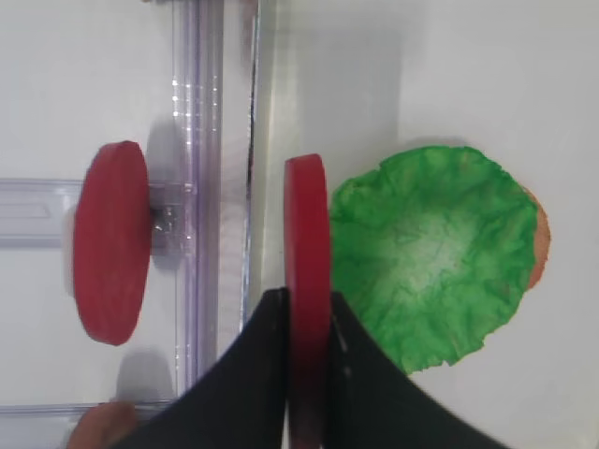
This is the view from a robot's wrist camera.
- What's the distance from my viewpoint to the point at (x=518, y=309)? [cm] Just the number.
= 26.4
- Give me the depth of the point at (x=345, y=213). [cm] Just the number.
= 21.6
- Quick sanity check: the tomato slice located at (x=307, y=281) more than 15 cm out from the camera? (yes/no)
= No
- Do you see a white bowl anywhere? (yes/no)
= No
